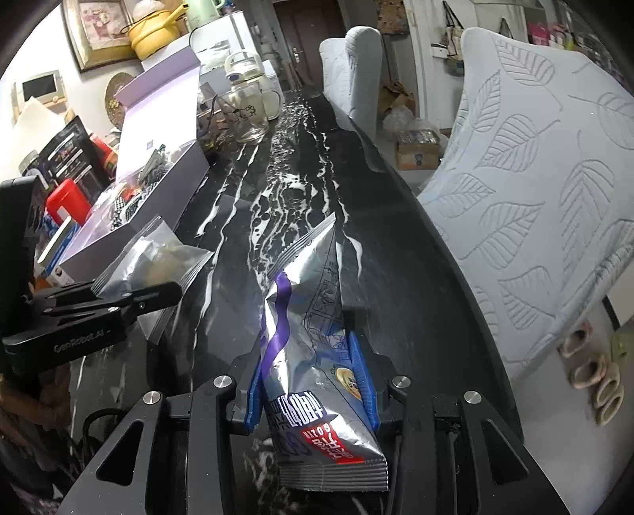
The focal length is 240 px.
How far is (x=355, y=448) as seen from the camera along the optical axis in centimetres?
6.2

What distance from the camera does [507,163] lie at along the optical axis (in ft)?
0.85

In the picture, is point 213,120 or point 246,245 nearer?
point 246,245

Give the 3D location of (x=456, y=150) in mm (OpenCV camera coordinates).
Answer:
(275, -229, 367)

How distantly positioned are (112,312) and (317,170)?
247mm

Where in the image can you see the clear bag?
(154, 262)

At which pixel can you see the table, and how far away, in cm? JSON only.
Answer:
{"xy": [300, 190], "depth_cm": 24.6}

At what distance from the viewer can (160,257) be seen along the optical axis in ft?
0.55

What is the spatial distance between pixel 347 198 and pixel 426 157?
156.4 centimetres

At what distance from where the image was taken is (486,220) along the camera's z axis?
0.31 metres

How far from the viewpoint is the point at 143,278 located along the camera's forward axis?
0.503ft

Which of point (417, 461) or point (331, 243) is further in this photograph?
point (331, 243)

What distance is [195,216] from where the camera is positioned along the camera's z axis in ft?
0.90

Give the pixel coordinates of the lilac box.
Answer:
[157, 210]

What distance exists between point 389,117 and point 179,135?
5.847 ft

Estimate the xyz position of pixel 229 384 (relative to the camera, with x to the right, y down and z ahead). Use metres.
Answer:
(-0.029, 0.039, 0.075)

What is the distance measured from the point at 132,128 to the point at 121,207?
0.734ft

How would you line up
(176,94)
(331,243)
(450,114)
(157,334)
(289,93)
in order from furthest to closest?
(450,114)
(289,93)
(176,94)
(157,334)
(331,243)

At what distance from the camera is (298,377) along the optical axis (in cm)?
7.9

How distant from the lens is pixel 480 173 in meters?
0.32
